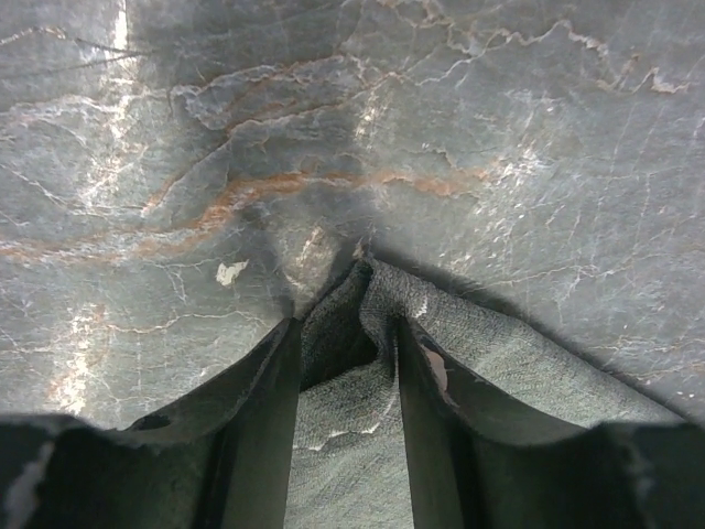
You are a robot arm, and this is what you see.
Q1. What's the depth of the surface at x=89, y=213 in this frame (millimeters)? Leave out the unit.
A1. 118

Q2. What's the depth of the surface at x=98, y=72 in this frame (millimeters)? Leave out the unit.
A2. 100

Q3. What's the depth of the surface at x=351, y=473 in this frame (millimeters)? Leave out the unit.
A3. 213

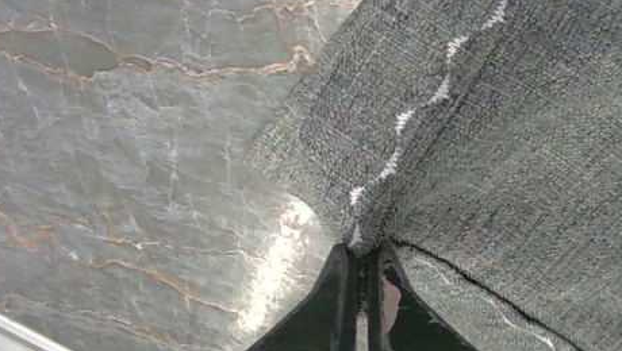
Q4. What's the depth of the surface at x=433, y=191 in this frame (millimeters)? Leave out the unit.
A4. 180

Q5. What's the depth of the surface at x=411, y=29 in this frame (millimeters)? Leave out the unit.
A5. 154

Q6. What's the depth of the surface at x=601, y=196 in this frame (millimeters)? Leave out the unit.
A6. 162

